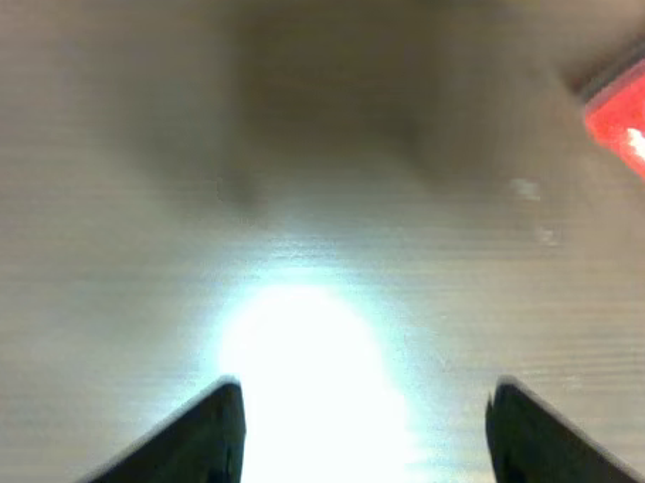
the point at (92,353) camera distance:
145 mm
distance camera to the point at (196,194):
135 mm
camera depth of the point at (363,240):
140 mm
